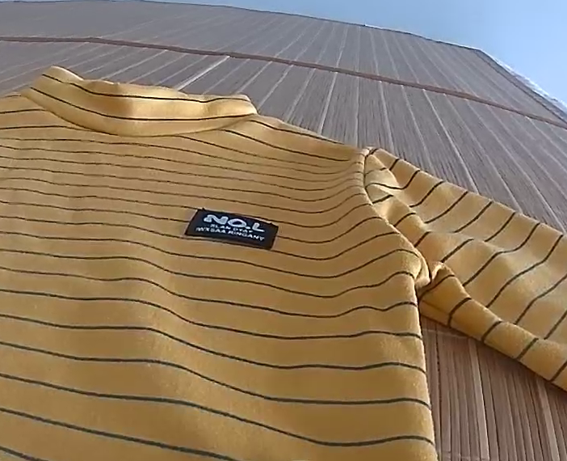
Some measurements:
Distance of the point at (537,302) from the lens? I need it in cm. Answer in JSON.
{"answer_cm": 24.9}
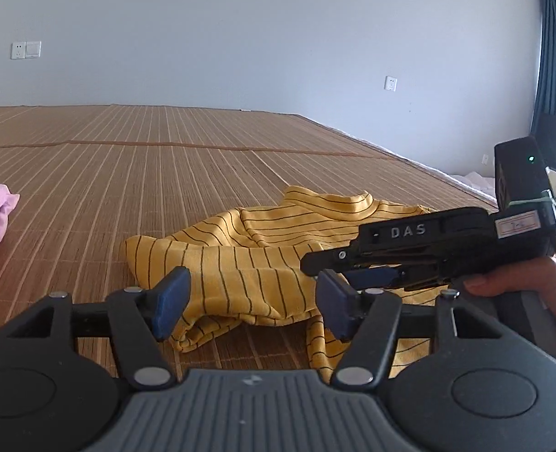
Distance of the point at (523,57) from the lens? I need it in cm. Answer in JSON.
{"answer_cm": 219.3}
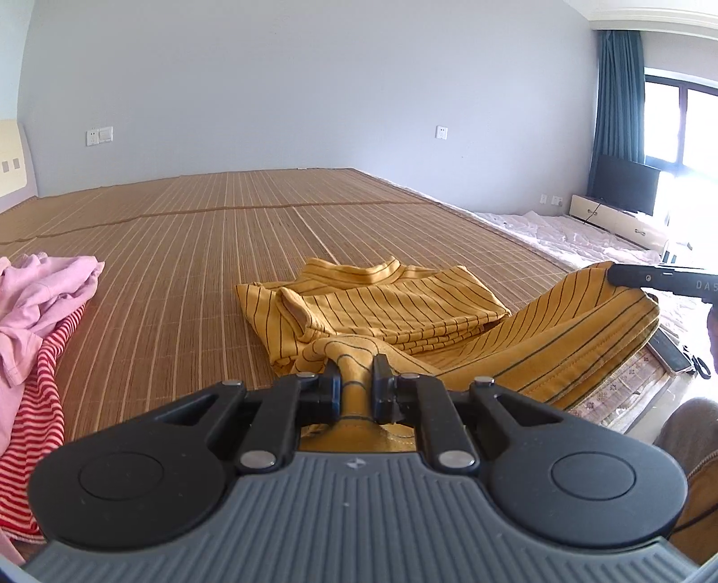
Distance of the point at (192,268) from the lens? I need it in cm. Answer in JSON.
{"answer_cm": 52.7}
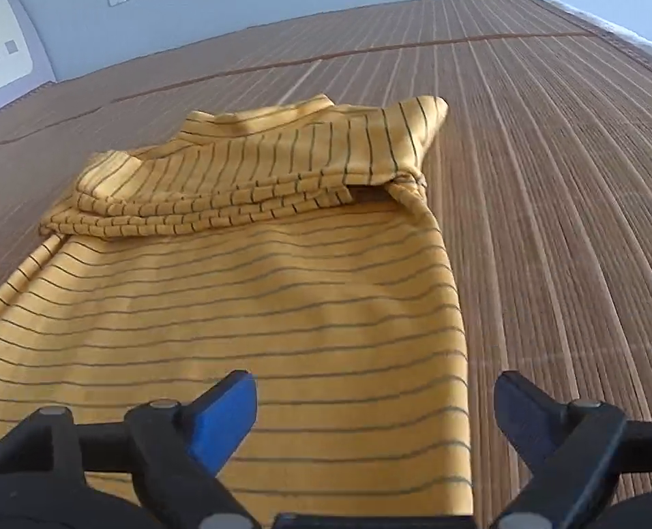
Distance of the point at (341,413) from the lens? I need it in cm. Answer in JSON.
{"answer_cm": 20.8}
